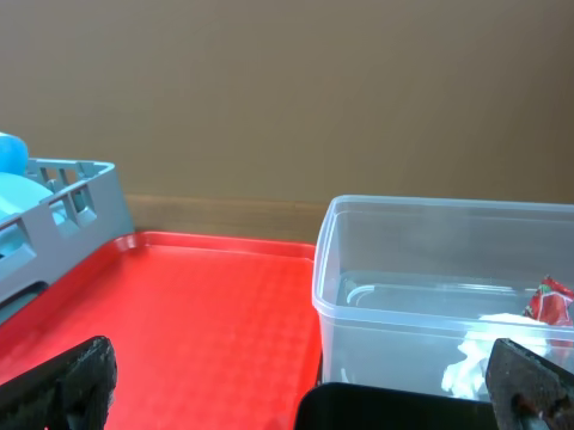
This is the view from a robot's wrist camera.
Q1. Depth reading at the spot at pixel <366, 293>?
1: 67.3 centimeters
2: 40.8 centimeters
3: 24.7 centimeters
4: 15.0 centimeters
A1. 2

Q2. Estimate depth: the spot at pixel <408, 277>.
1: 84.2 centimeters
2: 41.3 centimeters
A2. 2

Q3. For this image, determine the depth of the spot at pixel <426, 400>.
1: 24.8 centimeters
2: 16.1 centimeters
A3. 1

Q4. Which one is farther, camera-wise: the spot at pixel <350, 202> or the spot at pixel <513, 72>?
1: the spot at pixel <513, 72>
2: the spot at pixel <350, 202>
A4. 1

